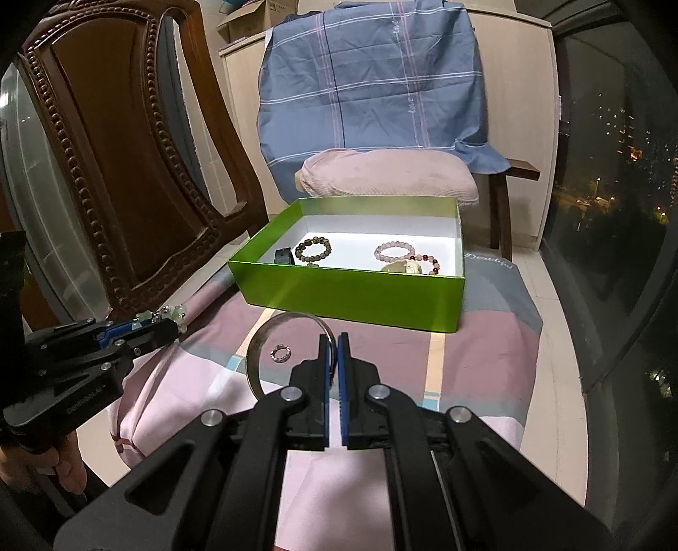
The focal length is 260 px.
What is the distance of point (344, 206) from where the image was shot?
427 millimetres

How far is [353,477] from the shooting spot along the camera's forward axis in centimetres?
15.3

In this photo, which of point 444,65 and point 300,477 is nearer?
point 300,477

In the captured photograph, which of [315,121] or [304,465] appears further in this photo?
[315,121]

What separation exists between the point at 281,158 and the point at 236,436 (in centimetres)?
103.2

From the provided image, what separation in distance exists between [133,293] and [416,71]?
108.0 cm

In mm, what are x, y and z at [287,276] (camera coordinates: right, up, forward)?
(-51, -1, 279)

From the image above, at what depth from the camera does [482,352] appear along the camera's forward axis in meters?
0.216

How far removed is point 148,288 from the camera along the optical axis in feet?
0.854

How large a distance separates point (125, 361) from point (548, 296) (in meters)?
1.183

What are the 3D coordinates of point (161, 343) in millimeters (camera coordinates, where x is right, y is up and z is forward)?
(-119, -47, 146)

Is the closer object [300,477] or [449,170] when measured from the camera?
[300,477]

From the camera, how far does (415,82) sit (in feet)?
2.486

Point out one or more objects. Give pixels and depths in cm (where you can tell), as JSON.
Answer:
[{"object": "green box", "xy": [351, 293], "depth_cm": 26.0}, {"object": "silver bangle", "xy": [271, 340]}]

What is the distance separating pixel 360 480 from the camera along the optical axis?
0.150m

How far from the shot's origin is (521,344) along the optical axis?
0.213 metres

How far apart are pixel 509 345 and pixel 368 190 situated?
0.332m

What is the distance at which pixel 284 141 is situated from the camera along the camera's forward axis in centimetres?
94.6
